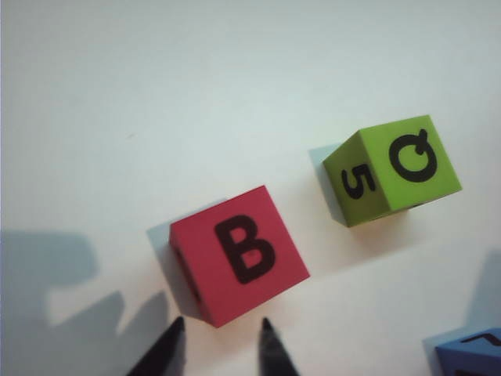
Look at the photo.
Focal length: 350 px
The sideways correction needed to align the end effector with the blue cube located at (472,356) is 5.1 inches right.
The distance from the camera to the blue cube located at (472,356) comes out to 7.9 inches.
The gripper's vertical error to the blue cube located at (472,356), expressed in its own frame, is 3.9 inches down.
